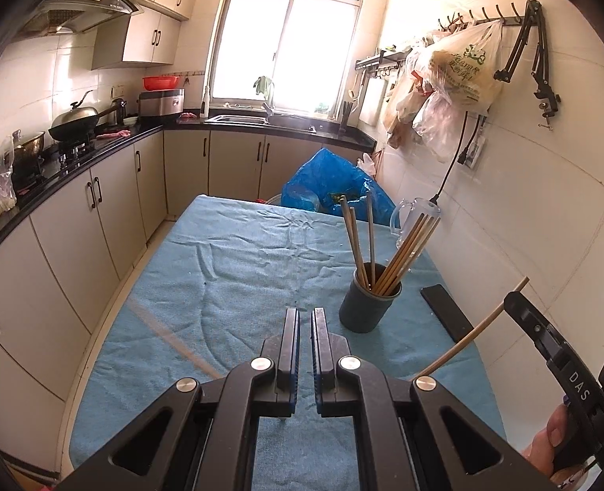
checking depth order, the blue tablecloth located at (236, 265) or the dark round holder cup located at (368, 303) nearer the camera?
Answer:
The dark round holder cup.
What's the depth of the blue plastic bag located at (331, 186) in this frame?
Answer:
96.5 centimetres.
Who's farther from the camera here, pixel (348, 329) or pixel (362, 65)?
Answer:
Pixel (362, 65).
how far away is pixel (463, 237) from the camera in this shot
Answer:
64.9 centimetres.
